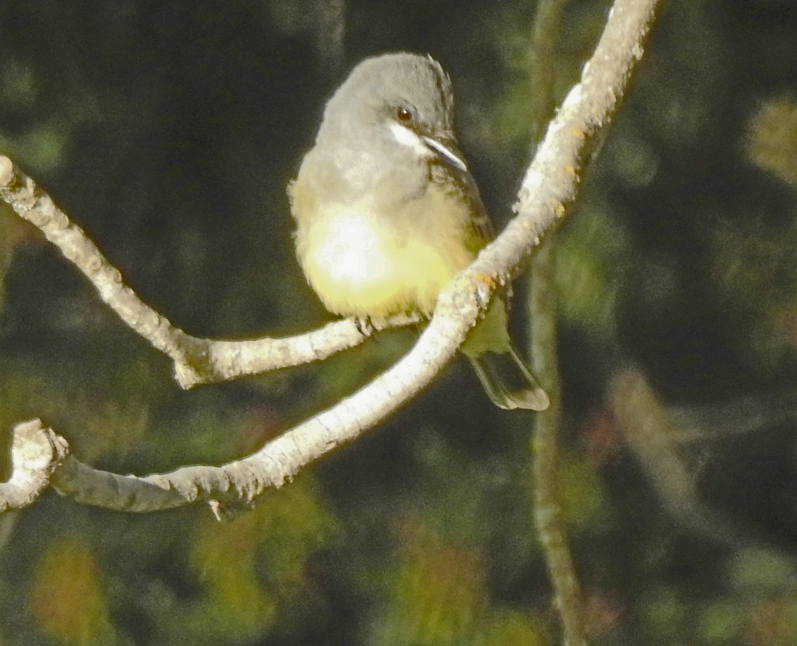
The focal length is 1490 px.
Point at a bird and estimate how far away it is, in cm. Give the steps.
Pixel: (399, 211)
Edge pixels: (348, 77), (498, 405)
Size in pixels = sqrt((498 - 348)^2 + (405 - 77)^2) = 361 px
Actual size ≈ 15.5 cm
Distance from the camera = focal length * actual size / size in pixels = 1490 * 15.5 / 361 = 64.0 cm
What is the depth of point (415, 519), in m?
0.76
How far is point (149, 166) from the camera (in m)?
0.70
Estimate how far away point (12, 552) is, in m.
0.72
